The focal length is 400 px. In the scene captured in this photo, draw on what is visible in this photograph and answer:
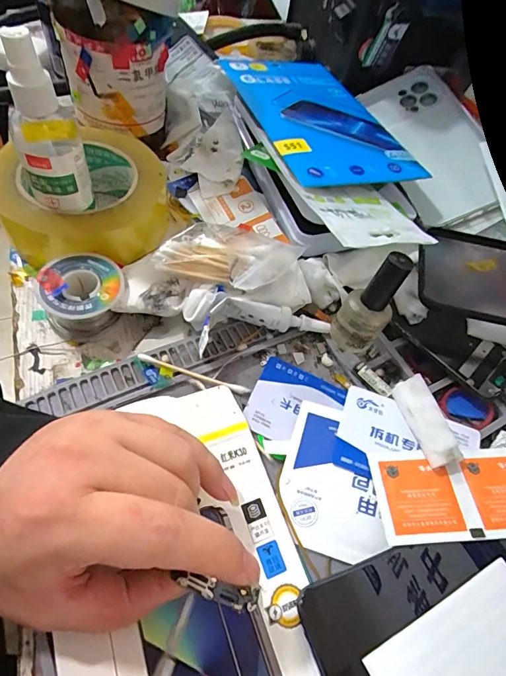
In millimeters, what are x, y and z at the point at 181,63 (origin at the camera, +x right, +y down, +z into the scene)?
(-79, -302, 440)

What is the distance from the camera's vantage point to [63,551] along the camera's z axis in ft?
0.456

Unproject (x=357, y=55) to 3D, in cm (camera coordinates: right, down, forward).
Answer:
(10.2, -27.6, 39.1)

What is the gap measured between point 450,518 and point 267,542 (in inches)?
4.00

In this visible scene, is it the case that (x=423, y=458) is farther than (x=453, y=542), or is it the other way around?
(x=423, y=458)

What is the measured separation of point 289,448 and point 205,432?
5.2 cm

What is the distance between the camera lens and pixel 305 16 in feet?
1.579

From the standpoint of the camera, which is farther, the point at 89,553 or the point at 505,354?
the point at 505,354

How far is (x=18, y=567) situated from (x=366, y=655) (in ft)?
0.487

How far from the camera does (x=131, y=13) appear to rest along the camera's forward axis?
0.299m

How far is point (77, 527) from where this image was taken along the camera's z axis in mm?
139

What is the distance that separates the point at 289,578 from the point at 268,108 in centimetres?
35.2

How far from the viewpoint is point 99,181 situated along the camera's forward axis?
0.346 metres

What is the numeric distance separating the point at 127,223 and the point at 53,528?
8.04 inches

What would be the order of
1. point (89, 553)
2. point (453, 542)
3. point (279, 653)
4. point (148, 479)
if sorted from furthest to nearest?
point (453, 542) → point (279, 653) → point (148, 479) → point (89, 553)

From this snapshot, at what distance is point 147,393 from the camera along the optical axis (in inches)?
9.92

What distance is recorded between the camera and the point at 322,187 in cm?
29.0

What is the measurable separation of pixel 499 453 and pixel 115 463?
0.744 ft

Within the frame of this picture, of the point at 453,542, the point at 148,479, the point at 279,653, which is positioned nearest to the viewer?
the point at 148,479

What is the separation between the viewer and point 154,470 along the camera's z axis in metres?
0.168

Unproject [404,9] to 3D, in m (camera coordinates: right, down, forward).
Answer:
(0.132, -0.285, 0.347)

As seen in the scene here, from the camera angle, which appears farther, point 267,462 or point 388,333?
point 388,333

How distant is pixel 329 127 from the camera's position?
344 mm
